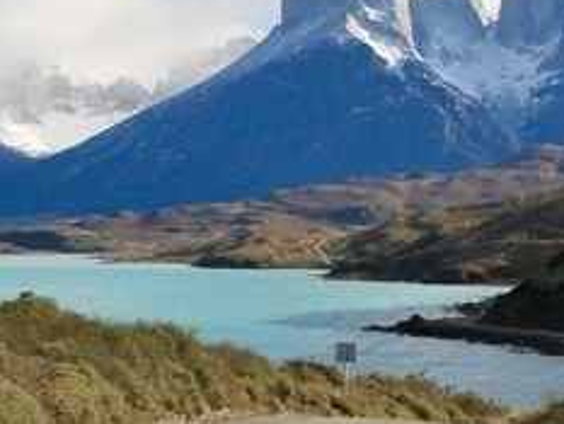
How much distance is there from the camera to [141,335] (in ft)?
145

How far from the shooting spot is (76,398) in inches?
1084

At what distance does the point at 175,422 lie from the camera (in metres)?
36.6

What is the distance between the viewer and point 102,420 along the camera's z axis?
28946mm

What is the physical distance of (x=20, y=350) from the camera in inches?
1228

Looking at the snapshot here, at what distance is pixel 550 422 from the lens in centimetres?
3260
